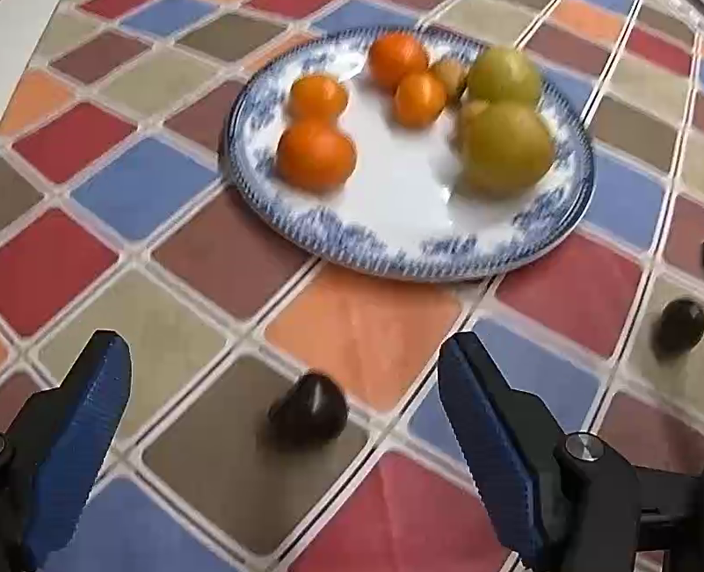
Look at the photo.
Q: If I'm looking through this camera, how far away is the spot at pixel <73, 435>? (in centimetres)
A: The depth is 8.3 centimetres.
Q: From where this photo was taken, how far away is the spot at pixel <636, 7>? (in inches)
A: Estimated at 17.8 inches.
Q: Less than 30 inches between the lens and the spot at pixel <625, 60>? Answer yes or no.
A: yes
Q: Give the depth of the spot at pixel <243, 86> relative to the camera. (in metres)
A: 0.339 metres, roughly.
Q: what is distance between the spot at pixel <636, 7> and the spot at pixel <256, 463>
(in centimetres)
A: 54.6 centimetres or so.
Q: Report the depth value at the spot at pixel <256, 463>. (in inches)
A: Its depth is about 8.0 inches.
